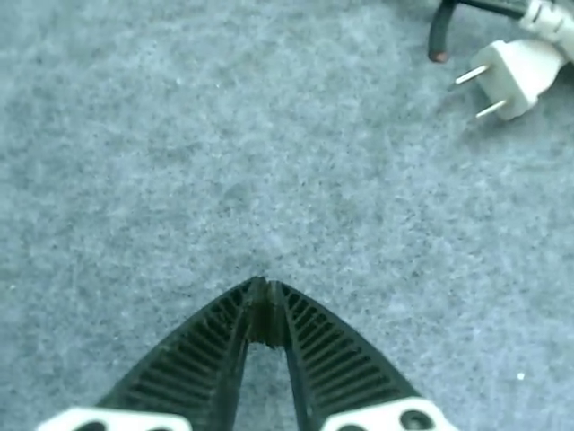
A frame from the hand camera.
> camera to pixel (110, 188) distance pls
About 13.2 centimeters
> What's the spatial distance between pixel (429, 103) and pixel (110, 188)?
About 10.9 centimeters
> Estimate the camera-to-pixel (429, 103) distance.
About 13.6 centimeters
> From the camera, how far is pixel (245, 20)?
About 13.8 centimeters
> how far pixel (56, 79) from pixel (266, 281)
About 9.7 centimeters
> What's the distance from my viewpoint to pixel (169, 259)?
About 13.0 centimeters
